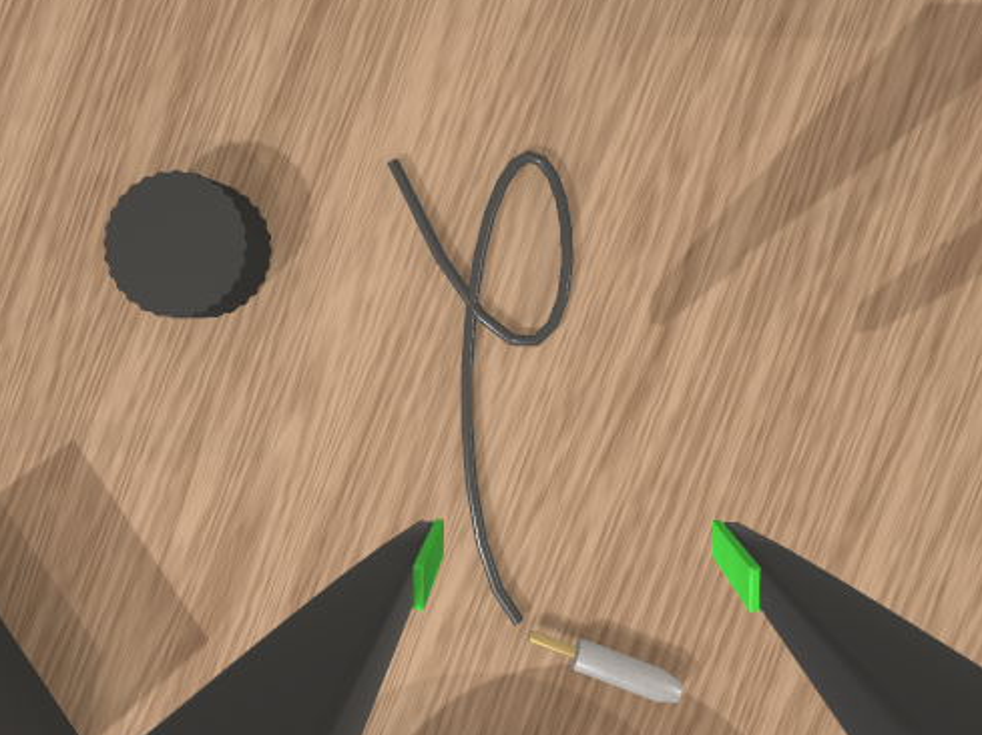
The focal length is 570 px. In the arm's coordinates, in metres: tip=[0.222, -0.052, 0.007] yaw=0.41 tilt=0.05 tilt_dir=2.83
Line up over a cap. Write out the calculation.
Cap: at (187, 246)
Where the gripper would land: (572, 468)
Gap right in the picture ~ -0.134 m
Gap up in the picture ~ 0.081 m
Picture right, in the arm's axes = (cos(yaw), sin(yaw)) = (cos(0.41), sin(0.41)) = (0.917, 0.399)
Picture up, in the arm's axes = (-sin(yaw), cos(yaw)) = (-0.399, 0.917)
Move = gap right * picture right + gap up * picture up = -0.134 * (0.917, 0.399) + 0.081 * (-0.399, 0.917) = (-0.155, 0.021) m
Target = tip + move = (0.222, -0.052) + (-0.155, 0.021) = (0.067, -0.031) m
Distance to move = sqrt((-0.155)**2 + 0.021**2) = 0.156 m
Already lined up (within 0.02 m)? 0.156 >= 0.02, so no
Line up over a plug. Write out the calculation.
Plug: at (615, 667)
Where the gripper would land: (572, 468)
Gap right in the picture ~ 0.015 m
Gap up in the picture ~ -0.066 m
Picture right, in the arm's axes = (cos(yaw), sin(yaw)) = (cos(0.41), sin(0.41)) = (0.917, 0.399)
Picture up, in the arm's axes = (-sin(yaw), cos(yaw)) = (-0.399, 0.917)
Move = gap right * picture right + gap up * picture up = 0.015 * (0.917, 0.399) + (-0.066) * (-0.399, 0.917) = (0.040, -0.055) m
Target = tip + move = (0.222, -0.052) + (0.040, -0.055) = (0.262, -0.107) m
Distance to move = sqrt(0.040**2 + (-0.055)**2) = 0.068 m
Already lined up (within 0.02 m)? 0.068 >= 0.02, so no
